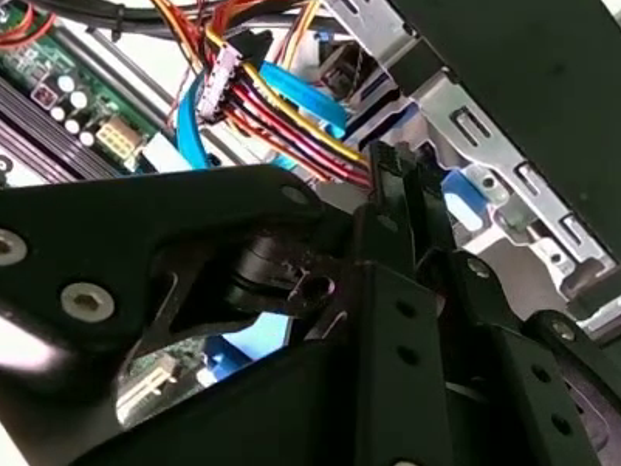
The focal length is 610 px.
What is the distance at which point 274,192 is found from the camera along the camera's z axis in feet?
0.380

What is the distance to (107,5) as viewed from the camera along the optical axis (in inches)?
10.12

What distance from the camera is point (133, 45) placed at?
0.319 metres

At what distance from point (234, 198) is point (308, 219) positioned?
0.053 feet

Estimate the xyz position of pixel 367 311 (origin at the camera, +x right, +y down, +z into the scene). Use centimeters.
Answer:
(0.8, 1.1, 8.9)

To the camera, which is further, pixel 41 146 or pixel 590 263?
pixel 41 146

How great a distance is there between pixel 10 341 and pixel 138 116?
0.906ft

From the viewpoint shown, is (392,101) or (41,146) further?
(41,146)

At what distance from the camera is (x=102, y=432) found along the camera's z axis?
7.5cm

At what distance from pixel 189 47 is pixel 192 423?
205mm

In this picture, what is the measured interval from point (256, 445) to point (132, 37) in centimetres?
28.8

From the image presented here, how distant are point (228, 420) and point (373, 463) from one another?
1.8cm

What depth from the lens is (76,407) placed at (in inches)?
2.96

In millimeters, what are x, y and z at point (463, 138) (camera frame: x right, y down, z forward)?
(41, -25, 160)

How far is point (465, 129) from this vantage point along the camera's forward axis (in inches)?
6.25

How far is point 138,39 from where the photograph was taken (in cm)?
31.7

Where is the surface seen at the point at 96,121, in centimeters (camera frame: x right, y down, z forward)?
(-11.2, -5.9, 32.9)

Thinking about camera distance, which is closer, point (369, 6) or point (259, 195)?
point (259, 195)

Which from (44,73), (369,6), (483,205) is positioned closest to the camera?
(369,6)

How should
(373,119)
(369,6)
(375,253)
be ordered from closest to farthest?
(375,253) < (369,6) < (373,119)

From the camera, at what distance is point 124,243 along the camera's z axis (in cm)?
8.6

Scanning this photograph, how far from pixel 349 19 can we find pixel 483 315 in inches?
3.09

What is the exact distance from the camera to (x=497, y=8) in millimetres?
138
